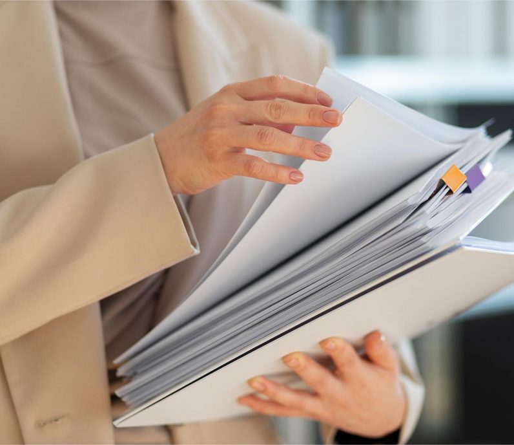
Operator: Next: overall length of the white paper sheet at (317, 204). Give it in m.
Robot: 0.280 meters
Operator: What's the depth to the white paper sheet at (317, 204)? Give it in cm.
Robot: 70.0 centimeters
